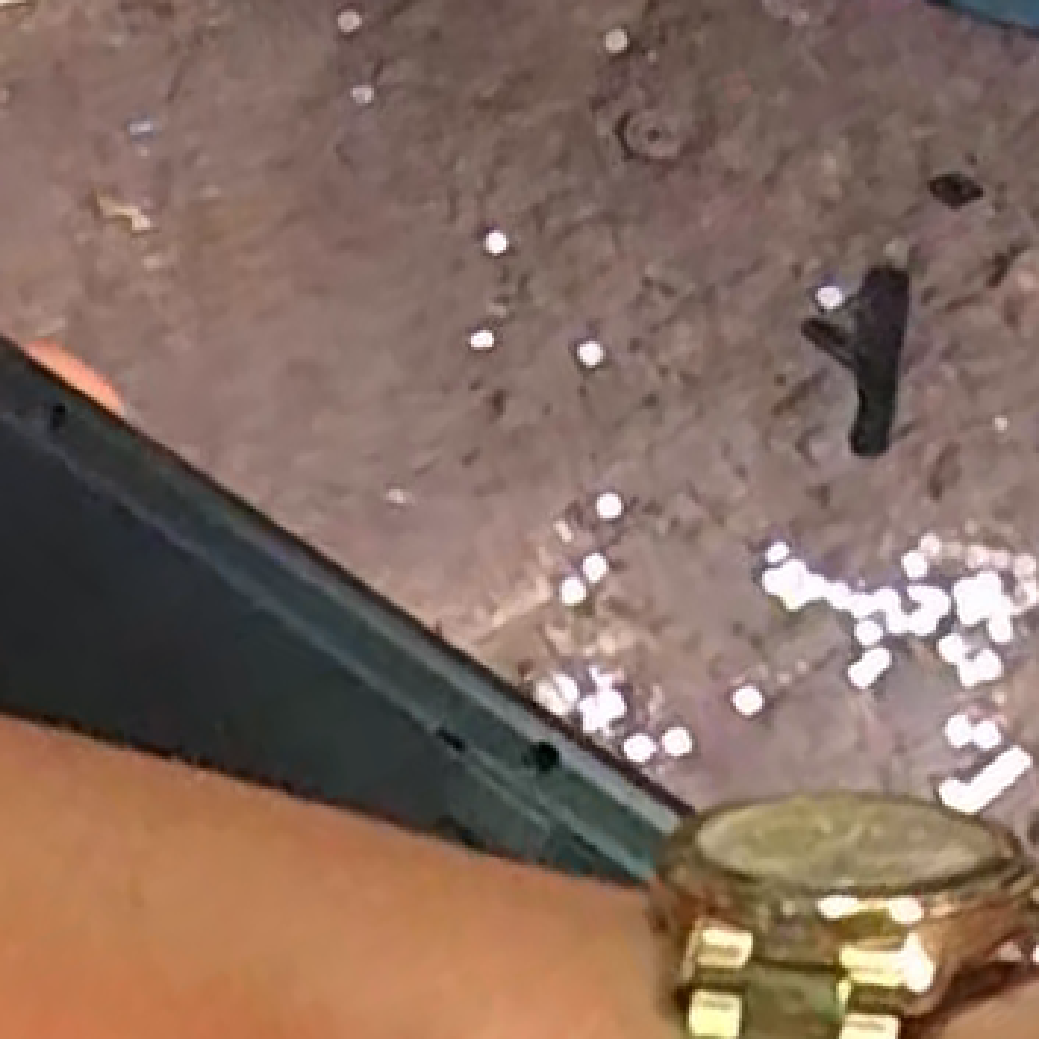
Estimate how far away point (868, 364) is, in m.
0.979
